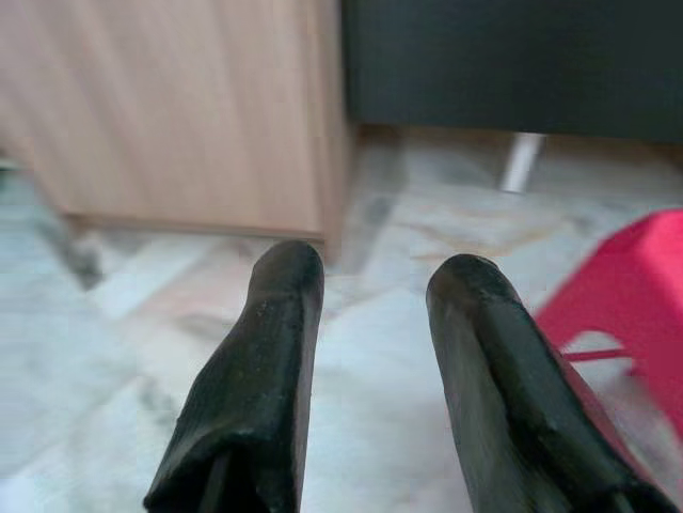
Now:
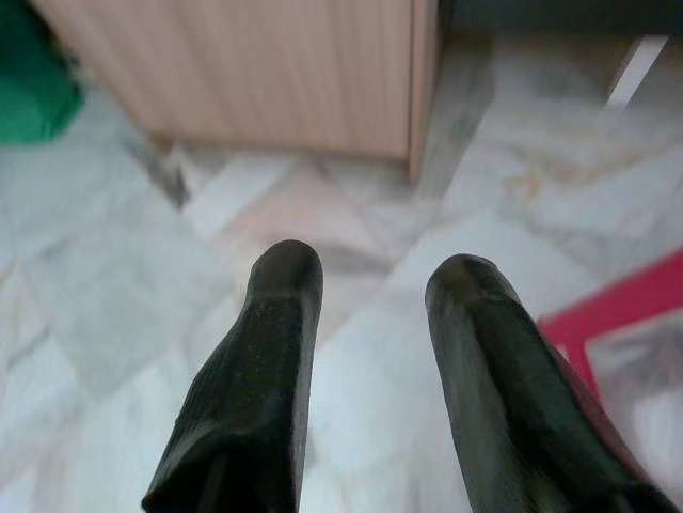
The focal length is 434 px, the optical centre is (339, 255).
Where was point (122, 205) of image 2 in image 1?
[23, 289]
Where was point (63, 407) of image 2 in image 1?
out of view
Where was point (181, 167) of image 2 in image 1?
[96, 250]
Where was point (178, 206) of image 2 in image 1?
[86, 288]
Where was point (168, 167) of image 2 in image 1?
[82, 250]
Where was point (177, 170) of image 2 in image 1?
[91, 253]
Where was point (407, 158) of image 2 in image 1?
[322, 235]
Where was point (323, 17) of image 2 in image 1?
[232, 100]
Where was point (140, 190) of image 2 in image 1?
[47, 273]
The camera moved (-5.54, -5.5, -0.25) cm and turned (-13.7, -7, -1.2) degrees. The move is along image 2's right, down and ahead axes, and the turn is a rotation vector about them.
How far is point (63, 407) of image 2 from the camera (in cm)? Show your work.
Same point in image 1: out of view, so can't triangulate
Depth by eye ≈ 77.3 cm
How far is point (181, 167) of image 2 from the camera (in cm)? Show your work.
Same point in image 1: (96, 250)
Lens distortion: small
With the camera's turn undone = (96, 250) rotated by (13.7, 7, 1.2) degrees = (156, 143)
Parallax in x = 156 − 181 = -25 px
Pixels from centre = 156 − 339 = -183 px
Depth = (focal length × move right − pixels from centre × move ahead) / parallax = (434 × (-5.54) − (-183) × (-0.25)) / (-25) = (-2404.36 − 45.75) / (-25) = -2450.11 / (-25) = 98.0 cm
